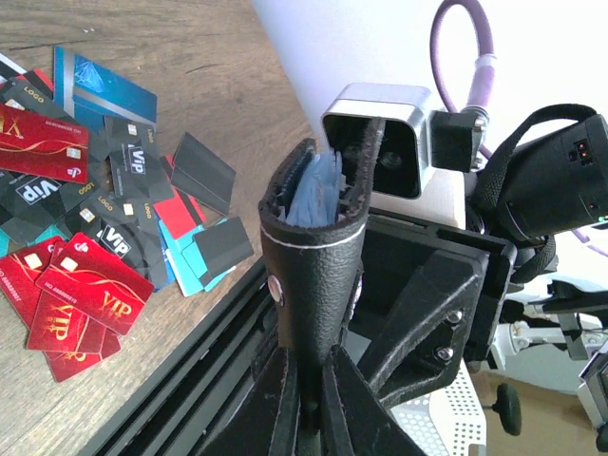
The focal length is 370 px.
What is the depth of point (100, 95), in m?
0.37
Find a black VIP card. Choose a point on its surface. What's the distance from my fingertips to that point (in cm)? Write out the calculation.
Where the fingertips would meet: at (310, 366), depth: about 9.5 cm
Black VIP card: at (140, 178), depth: about 37.9 cm
Ahead = object depth - fingertip depth = 37.9 - 9.5 = 28.4 cm
Right of the fingertips: about -17.2 cm
Down from the fingertips: about -8.9 cm
Straight-line distance = sqrt(ahead^2 + right^2 + down^2) = sqrt(28.4^2 + (-17.2)^2 + (-8.9)^2) = 34.4 cm
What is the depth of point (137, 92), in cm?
40.2
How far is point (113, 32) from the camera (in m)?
0.40
